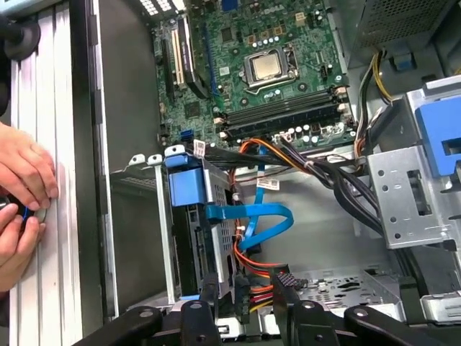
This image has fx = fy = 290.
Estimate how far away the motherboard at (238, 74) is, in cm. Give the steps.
Physical span: about 25.5 cm
Opposite edges: (157, 74), (342, 74)
Apparent span = 342 - 157 = 185 px
Distance from the camera = focal length * physical span / apparent span = 290 * 25.5 / 185 = 40.0 cm
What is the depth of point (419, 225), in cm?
17.4
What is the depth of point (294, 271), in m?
0.341
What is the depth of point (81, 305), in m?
0.209
